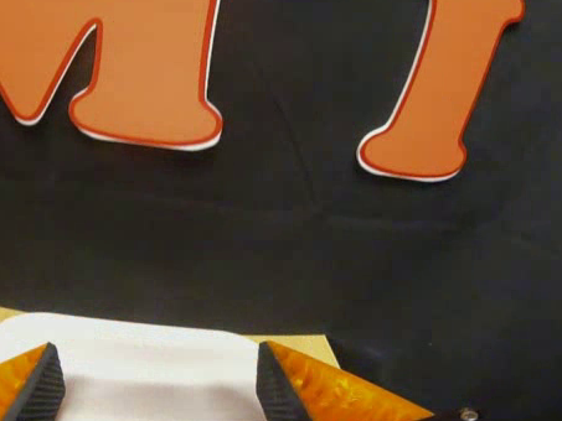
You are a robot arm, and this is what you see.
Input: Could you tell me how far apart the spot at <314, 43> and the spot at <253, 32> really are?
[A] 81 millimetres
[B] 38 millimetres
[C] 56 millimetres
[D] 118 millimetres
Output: [C]
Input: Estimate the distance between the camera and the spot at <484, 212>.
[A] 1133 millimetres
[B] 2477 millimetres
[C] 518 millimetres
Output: [C]
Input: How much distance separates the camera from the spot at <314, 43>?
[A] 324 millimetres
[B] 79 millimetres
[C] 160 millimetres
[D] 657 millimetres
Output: [A]
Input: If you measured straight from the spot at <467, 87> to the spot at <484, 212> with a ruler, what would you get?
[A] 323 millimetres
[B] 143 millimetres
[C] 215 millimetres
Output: [C]
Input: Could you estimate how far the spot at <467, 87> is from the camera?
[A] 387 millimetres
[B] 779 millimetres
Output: [A]
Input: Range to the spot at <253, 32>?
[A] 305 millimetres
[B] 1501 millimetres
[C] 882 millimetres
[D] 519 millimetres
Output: [A]
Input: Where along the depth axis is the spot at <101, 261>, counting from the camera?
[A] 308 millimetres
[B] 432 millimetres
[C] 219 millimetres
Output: [B]
